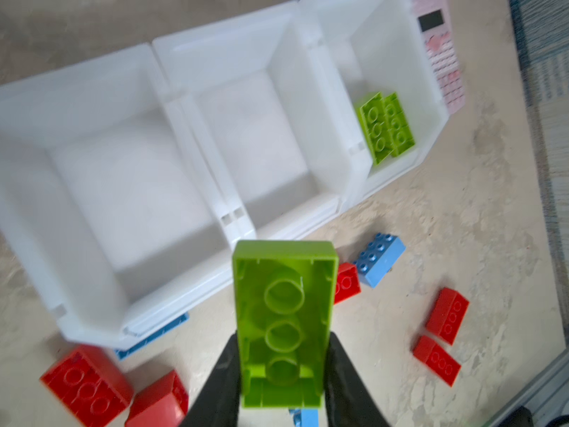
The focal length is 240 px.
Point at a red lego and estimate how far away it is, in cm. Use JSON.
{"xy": [85, 380], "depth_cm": 19.8}
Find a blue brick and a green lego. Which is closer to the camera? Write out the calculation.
Blue brick: pixel (376, 260), depth ≈ 27.8 cm
Green lego: pixel (284, 273), depth ≈ 7.2 cm
Comparison: 7.2 < 27.8
Closer: green lego
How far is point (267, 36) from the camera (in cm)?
20.5
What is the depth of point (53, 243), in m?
0.158
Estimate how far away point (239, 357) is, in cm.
8.2
